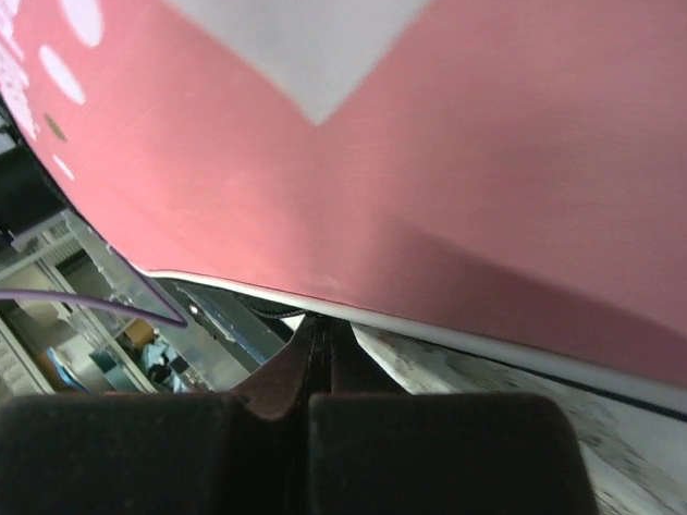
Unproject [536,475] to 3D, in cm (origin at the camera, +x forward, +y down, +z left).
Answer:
(3.0, 1.5, -1.4)

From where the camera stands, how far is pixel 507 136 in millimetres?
71

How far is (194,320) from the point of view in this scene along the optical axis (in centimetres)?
38.2

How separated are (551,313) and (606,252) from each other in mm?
19

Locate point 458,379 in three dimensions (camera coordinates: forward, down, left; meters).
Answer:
(0.122, 0.035, -0.033)

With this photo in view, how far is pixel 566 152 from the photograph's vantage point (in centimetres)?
6.7

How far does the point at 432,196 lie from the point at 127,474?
0.07 metres

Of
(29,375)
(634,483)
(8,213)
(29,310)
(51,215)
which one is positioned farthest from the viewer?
(29,310)

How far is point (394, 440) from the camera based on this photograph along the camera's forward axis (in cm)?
3.2

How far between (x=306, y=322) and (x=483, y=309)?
5.3 cm

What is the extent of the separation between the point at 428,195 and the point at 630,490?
0.275 feet

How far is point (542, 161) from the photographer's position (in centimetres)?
7.0

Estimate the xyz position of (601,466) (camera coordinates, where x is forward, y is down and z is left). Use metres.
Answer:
(0.100, 0.050, -0.061)

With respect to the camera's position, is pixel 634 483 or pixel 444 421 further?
pixel 634 483

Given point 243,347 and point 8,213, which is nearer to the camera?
point 243,347

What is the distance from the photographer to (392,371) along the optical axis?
152 millimetres

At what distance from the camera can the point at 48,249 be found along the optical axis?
2.32 metres

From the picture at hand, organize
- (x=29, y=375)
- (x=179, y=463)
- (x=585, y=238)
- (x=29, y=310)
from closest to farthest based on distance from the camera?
1. (x=179, y=463)
2. (x=585, y=238)
3. (x=29, y=375)
4. (x=29, y=310)

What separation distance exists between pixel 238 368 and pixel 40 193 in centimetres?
22.3

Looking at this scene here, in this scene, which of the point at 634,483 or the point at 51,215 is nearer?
the point at 634,483

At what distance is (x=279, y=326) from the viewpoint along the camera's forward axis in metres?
0.23

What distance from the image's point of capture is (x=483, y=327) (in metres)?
0.10

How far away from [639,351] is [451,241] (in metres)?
0.04
